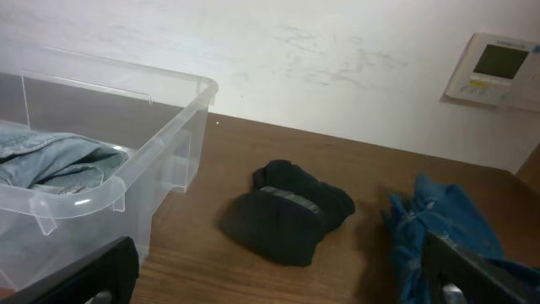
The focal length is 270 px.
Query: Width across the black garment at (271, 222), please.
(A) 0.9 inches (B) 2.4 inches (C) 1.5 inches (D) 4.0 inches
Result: D
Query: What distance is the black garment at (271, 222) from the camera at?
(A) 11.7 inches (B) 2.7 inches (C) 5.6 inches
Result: A
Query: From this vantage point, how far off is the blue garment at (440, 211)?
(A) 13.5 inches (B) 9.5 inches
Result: A
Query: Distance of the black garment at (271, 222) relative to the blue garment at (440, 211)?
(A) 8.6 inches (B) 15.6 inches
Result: A
